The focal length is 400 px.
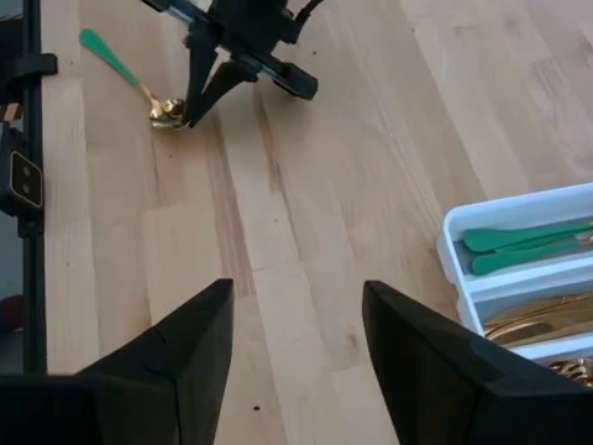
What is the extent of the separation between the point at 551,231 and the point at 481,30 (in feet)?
0.822

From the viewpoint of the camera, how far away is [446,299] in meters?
0.364

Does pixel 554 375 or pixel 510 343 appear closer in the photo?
pixel 554 375

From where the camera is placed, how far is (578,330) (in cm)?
34.7

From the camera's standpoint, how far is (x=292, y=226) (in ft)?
1.244

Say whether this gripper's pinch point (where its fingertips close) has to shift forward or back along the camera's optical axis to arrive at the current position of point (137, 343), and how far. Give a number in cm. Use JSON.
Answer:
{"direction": "back", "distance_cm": 4.4}

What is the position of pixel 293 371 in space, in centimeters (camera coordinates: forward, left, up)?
(33.3, 0.3, -12.4)

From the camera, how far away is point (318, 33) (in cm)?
46.4

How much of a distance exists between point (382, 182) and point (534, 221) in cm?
13.8

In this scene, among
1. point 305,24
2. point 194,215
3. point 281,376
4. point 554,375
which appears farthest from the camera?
point 305,24

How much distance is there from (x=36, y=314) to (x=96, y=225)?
94 mm

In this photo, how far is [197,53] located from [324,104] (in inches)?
5.61

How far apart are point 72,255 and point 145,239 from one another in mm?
69

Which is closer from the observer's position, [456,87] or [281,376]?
[281,376]

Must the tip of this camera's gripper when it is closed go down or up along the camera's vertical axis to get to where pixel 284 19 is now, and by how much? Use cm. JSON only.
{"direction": "up", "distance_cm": 19.7}

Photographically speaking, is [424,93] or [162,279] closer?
[162,279]

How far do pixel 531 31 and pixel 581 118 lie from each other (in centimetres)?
12.0

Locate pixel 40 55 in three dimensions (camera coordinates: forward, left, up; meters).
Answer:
(0.425, 0.288, 0.188)

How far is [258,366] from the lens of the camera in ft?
1.092

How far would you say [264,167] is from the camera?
40.0cm

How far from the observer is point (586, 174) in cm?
41.7

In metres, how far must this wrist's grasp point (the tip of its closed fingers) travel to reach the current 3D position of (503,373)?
0.055

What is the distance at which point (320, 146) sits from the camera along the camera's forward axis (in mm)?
412

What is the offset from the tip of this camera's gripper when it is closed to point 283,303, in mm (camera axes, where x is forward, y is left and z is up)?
(243, 13, -52)

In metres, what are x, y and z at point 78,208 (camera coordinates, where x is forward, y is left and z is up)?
(0.372, 0.212, 0.014)

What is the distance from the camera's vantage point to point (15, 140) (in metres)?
0.358

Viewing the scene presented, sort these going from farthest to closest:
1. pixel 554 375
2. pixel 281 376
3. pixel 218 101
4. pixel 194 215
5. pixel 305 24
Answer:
pixel 305 24 → pixel 218 101 → pixel 194 215 → pixel 281 376 → pixel 554 375
